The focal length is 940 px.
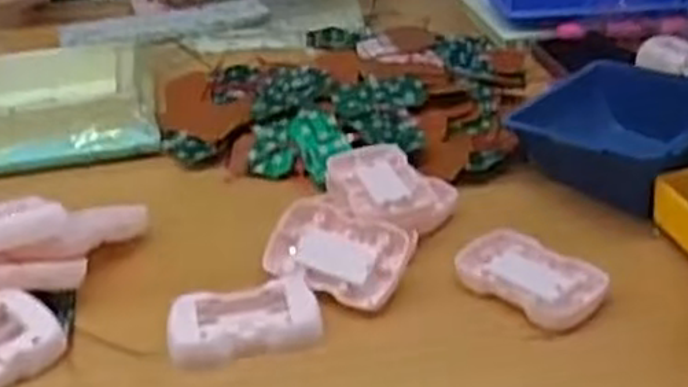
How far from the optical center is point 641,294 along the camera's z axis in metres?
0.56

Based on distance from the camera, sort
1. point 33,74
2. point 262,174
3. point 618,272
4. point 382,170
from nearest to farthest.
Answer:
point 618,272 < point 382,170 < point 262,174 < point 33,74

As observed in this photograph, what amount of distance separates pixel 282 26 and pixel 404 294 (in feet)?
1.54

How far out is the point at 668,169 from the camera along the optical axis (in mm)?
602

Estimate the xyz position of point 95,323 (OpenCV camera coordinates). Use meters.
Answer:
(-0.146, 0.076, 0.569)

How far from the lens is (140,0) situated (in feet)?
3.37

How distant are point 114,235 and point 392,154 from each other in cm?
19.7

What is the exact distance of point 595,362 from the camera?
1.695 ft

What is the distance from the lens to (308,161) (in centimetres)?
70.3

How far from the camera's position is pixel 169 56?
932 mm

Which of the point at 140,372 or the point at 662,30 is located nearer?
the point at 140,372

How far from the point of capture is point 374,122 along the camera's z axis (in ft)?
2.36

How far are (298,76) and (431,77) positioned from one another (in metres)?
0.11

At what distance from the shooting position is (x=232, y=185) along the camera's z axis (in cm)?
70.4

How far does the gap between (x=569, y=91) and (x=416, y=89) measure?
12.0 centimetres

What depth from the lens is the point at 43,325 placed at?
537 mm

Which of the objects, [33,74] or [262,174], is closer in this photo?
[262,174]

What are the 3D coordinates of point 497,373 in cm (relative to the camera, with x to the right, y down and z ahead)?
(8.4, 9.9, 51.6)

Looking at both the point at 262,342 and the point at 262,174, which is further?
the point at 262,174

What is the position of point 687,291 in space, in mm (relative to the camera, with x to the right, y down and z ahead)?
(207, 59, 560)

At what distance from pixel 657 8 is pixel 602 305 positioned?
39.9 centimetres

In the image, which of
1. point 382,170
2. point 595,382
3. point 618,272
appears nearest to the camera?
point 595,382

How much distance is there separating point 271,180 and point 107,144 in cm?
13.5
